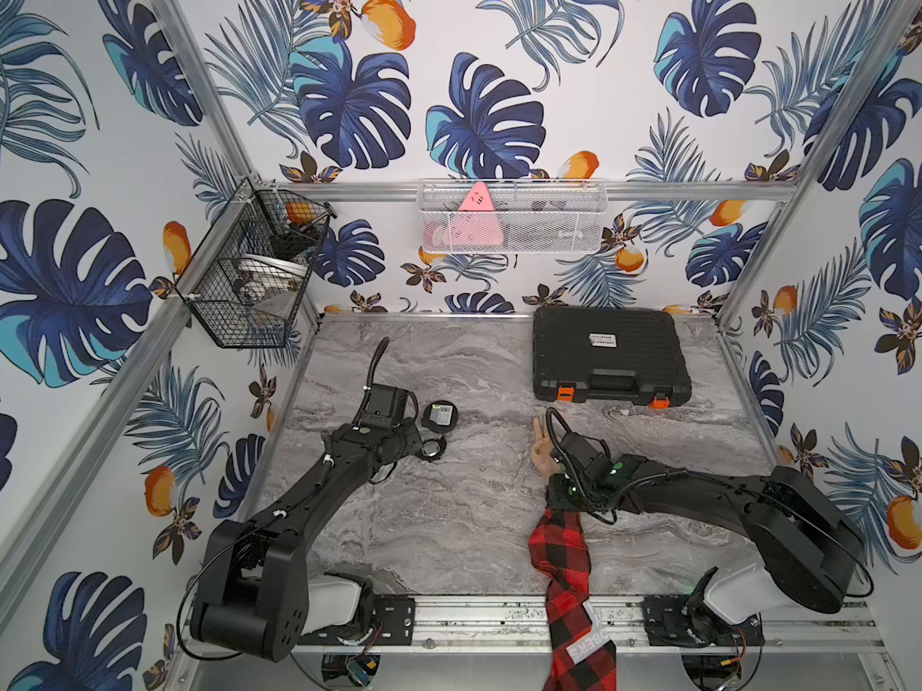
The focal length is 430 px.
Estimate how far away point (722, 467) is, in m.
0.955
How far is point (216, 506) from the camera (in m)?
0.853
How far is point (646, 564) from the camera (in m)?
0.829
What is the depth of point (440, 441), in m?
0.967
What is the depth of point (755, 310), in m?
1.136
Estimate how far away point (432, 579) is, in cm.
81.2
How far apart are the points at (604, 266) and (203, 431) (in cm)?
98.6
